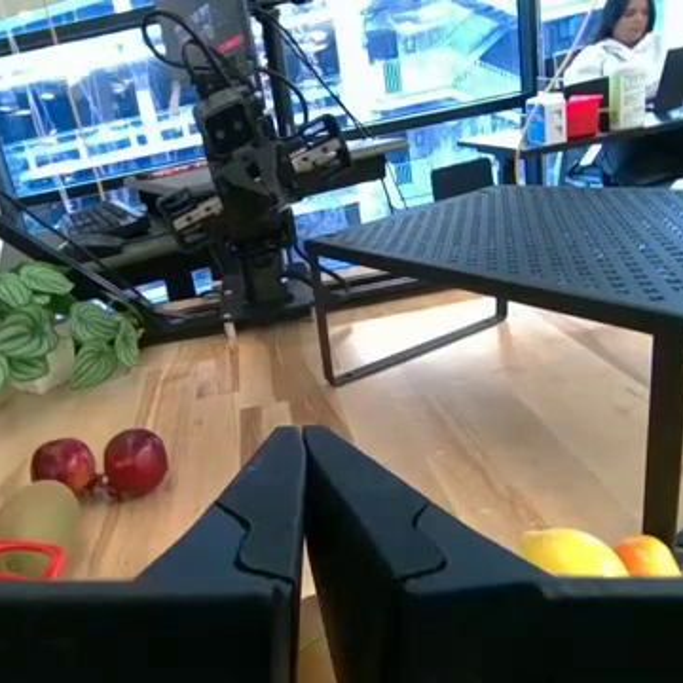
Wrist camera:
Prompt: Which way should the brown oval fruit at (38,513) be pushed to move it toward the middle of the photo, right or left?
Response: right

Prompt: If a hand at the photo's centre retreats from the brown oval fruit at (38,513), does it go left or right?
Response: right

Prompt: Sorting detections by x ascending, would the yellow fruit at (646,556) come after or before an object sitting exactly at the image centre?
Response: after

